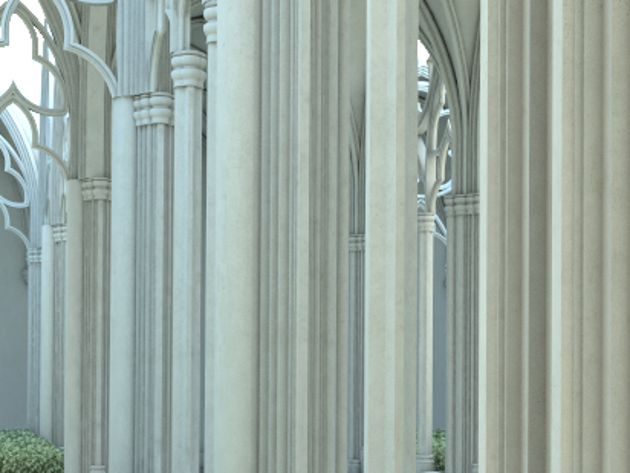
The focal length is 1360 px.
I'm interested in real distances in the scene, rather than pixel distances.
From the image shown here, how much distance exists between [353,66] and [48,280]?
563cm

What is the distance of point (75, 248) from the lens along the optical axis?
15.5 meters

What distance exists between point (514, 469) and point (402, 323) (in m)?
1.81

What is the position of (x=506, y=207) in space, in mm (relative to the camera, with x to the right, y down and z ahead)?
(458, -67, 3286)

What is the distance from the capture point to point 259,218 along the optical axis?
6.59m

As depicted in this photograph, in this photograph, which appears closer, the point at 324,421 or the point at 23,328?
the point at 324,421

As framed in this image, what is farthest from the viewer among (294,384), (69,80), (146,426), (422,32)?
(422,32)

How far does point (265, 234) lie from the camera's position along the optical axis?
6551 millimetres

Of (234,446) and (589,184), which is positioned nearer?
(589,184)

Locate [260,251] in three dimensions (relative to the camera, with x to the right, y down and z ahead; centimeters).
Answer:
(-26, 8, 656)

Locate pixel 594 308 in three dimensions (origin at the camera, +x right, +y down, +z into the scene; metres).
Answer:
(0.58, 0.15, 2.87)

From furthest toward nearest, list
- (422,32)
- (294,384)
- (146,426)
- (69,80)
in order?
(422,32), (69,80), (146,426), (294,384)

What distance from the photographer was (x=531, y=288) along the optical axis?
323 centimetres

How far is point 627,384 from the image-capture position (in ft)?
9.25

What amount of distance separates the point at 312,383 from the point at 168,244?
475 cm

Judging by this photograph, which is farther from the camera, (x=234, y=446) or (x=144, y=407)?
(x=144, y=407)

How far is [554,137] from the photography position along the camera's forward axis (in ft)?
9.71

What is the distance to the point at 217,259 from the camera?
21.7 feet

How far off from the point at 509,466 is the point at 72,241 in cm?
1274

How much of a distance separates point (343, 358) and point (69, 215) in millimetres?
9396

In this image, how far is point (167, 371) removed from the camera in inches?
428

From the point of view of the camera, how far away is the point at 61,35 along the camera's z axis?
51.9 feet

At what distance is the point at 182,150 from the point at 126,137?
1.63 meters
